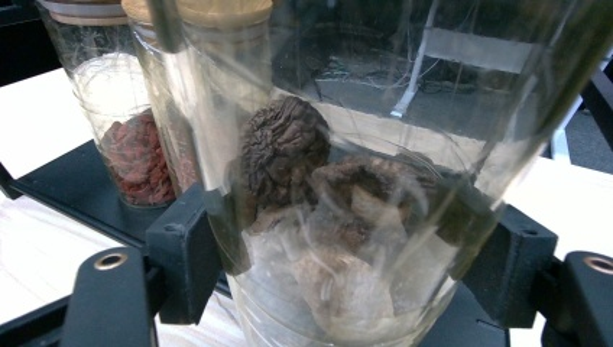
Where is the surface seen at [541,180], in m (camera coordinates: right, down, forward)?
(0.245, 0.007, 0.324)

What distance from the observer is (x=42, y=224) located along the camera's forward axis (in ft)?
0.817

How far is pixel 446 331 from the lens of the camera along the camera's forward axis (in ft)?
0.615

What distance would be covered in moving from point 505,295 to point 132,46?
21.4cm

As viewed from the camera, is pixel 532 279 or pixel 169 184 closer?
pixel 532 279

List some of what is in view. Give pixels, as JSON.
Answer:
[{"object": "jar", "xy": [340, 217]}]

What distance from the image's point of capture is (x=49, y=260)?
0.737ft

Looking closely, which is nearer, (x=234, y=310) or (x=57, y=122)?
(x=234, y=310)

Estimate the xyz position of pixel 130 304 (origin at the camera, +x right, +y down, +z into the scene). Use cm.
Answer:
(-2.9, 2.2, 5.1)

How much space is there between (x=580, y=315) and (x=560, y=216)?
295 millimetres

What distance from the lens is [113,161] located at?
0.230 m

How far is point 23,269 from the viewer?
218 mm

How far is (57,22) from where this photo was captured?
174 mm

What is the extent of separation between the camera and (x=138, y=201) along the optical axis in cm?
25.1

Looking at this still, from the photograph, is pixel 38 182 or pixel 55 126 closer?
pixel 38 182

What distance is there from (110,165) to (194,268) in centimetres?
20.6

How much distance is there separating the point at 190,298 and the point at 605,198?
0.396 m

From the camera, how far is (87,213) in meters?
0.248
